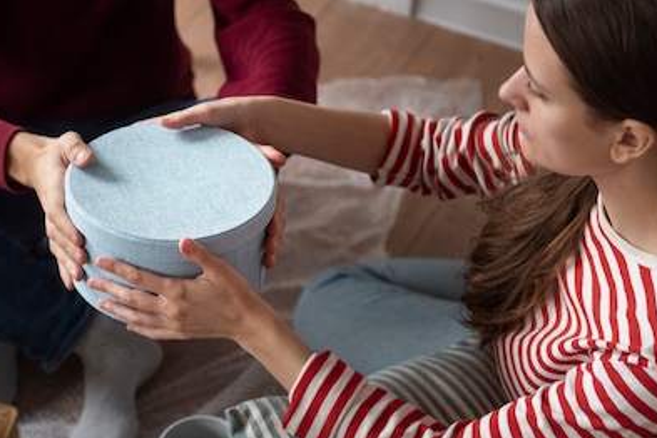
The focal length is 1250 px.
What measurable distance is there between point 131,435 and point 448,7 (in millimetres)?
1118

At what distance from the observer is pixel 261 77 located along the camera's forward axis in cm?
150

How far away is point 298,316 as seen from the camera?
68.5 inches

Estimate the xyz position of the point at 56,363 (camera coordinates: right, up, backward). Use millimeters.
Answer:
(-379, -201, -1717)

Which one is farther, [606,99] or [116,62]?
[116,62]

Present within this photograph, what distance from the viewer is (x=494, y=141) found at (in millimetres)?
1395

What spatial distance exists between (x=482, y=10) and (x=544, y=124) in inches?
51.2

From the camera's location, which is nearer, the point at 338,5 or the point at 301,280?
the point at 301,280

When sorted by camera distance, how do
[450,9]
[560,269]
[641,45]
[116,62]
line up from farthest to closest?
1. [450,9]
2. [116,62]
3. [560,269]
4. [641,45]

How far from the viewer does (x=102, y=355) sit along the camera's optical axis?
5.61ft

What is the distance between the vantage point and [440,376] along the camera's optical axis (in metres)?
1.38

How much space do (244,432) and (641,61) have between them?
22.8 inches

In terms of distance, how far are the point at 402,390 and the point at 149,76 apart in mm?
617

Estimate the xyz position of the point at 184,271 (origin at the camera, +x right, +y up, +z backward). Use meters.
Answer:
(-0.13, -0.05, -1.16)

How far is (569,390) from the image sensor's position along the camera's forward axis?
1128 millimetres

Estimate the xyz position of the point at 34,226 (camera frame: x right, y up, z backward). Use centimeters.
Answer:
(-41, -1, -170)

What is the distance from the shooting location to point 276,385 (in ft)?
5.83

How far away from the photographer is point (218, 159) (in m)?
1.24

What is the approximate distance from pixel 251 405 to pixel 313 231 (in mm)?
707

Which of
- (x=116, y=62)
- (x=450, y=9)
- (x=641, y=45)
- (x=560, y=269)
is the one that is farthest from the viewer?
(x=450, y=9)

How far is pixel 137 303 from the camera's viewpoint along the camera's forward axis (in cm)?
118

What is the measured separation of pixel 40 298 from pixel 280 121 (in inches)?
20.2

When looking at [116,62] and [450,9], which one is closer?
[116,62]
